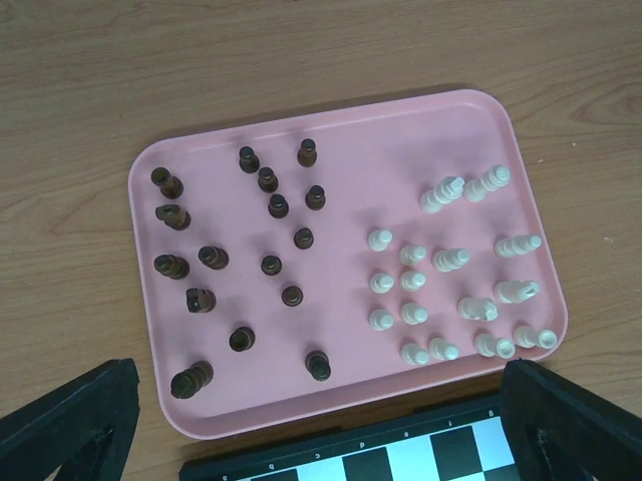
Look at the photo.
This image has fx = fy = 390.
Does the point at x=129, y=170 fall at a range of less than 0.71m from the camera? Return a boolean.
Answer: True
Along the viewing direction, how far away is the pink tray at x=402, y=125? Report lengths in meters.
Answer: 0.325m
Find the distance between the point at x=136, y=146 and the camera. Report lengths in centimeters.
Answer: 31.0cm
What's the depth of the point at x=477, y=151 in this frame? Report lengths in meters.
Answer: 0.326m
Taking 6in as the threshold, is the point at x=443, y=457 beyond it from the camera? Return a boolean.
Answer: True
